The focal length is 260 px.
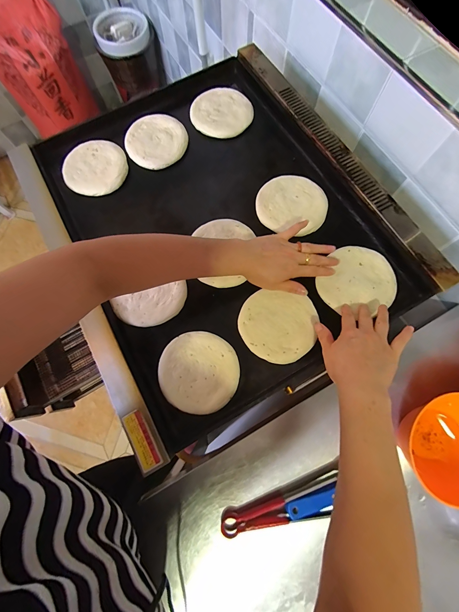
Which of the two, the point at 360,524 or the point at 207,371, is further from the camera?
the point at 207,371

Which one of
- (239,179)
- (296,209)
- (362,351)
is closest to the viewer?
(362,351)

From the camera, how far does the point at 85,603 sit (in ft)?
0.62

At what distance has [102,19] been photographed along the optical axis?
125.3 centimetres

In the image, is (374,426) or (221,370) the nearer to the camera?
(374,426)

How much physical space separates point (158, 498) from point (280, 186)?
61.9 centimetres

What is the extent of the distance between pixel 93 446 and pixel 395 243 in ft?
4.66

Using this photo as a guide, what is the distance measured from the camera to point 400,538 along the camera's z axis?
235 millimetres

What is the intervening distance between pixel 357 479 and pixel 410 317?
51.0cm

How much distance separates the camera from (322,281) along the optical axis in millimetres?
458

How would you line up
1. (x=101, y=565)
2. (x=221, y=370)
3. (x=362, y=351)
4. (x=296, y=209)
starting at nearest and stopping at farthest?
(x=101, y=565), (x=362, y=351), (x=221, y=370), (x=296, y=209)

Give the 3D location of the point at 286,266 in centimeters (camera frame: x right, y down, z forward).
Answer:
(9.0, -6.2, 41.5)

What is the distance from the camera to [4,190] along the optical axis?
1536 mm

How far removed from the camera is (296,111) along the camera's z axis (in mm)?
532

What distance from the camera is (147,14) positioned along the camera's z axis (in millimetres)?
1275

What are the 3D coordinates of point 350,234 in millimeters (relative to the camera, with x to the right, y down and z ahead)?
(230, -136, 501)

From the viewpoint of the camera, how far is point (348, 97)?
0.56 metres

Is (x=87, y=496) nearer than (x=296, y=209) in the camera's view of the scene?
Yes

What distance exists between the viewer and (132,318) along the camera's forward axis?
0.44 m

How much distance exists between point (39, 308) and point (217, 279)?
10.26 inches

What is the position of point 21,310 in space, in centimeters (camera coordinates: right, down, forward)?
(-19.5, 0.4, 24.6)

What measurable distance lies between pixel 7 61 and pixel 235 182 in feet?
4.59

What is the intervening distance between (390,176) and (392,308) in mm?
290
